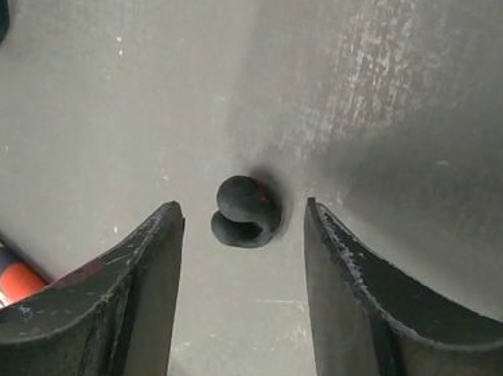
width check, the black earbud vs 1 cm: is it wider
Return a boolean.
true

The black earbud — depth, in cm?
The camera is 17.1 cm from the black earbud.

